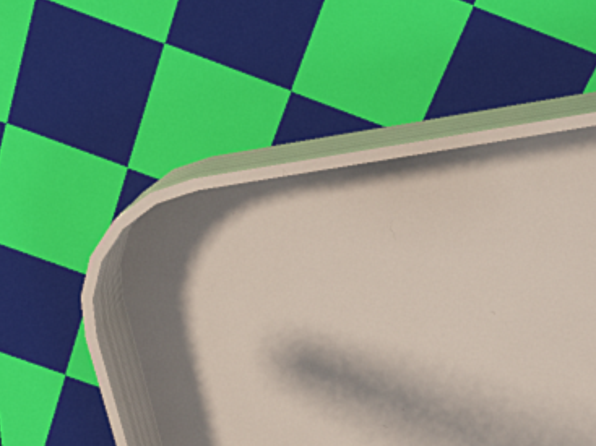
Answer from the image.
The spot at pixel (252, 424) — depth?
15 centimeters
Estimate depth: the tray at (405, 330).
14 centimeters
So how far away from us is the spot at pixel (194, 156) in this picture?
13 centimeters
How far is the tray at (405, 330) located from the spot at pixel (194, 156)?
6 centimeters
